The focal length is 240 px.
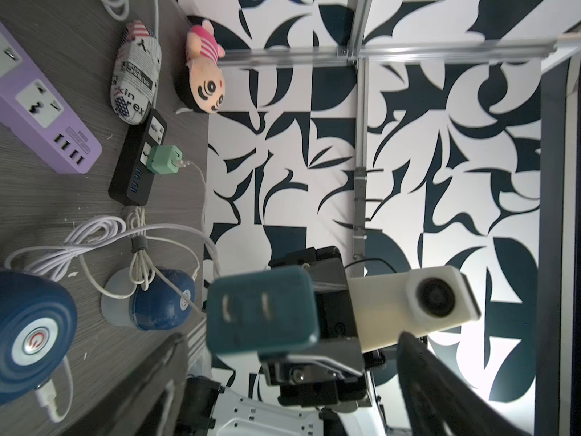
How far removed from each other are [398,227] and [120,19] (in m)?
0.754

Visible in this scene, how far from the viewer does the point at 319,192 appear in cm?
74.6

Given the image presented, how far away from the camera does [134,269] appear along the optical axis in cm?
39.4

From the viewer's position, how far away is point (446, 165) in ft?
2.334

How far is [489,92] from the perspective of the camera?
2.306 ft

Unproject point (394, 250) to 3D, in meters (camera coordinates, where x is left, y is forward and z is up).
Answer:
(-0.305, 0.724, -0.088)

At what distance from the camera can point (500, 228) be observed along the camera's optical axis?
0.700m

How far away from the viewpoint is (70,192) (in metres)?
0.309

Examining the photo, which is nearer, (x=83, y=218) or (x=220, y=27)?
(x=83, y=218)

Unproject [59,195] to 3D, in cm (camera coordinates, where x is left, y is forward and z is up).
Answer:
(28.7, 29.6, 2.6)

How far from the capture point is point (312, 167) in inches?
29.43

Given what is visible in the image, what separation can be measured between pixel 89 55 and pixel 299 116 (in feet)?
1.751

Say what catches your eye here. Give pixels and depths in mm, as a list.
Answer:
- black power strip [138, 162]: 384 mm
- purple power strip [13, 87]: 217 mm

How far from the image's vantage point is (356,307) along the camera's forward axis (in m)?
0.178

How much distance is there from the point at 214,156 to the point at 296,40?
15.89 inches

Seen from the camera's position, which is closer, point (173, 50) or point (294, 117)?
point (173, 50)

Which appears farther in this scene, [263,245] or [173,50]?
[263,245]

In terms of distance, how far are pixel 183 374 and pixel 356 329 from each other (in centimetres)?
11.5
